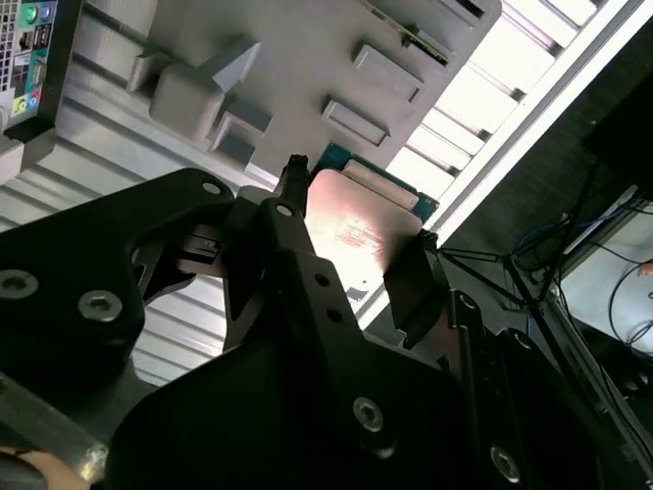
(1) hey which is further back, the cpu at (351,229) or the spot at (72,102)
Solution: spot at (72,102)
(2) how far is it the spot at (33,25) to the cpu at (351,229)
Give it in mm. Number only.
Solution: 287
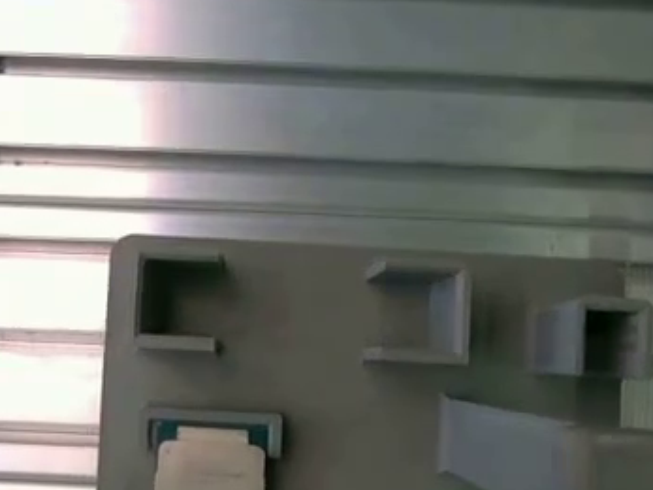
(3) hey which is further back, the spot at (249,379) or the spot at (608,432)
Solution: spot at (249,379)
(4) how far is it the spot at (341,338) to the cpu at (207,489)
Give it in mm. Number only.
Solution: 83
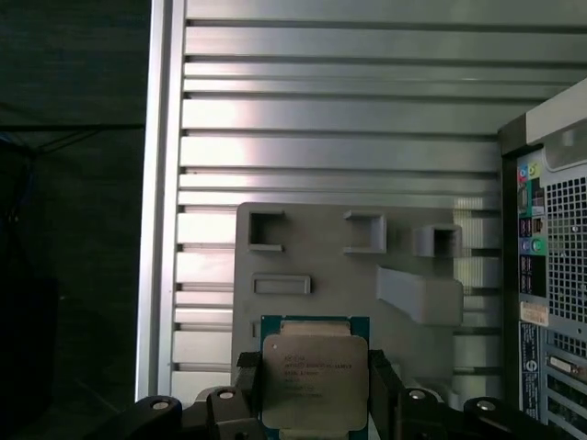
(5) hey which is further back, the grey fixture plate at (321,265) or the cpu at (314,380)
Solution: grey fixture plate
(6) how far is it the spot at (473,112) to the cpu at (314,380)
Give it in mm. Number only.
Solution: 346
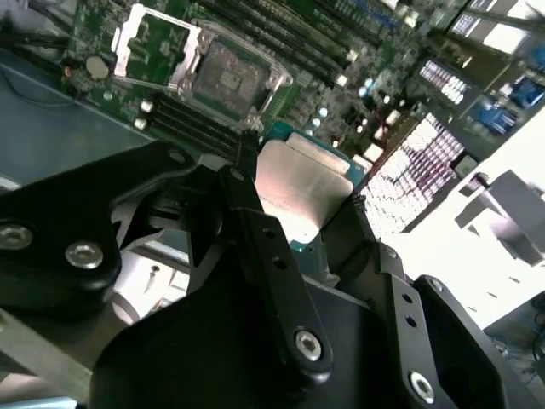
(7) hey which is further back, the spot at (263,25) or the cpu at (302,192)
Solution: spot at (263,25)
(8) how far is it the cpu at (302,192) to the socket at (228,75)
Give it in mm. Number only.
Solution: 212
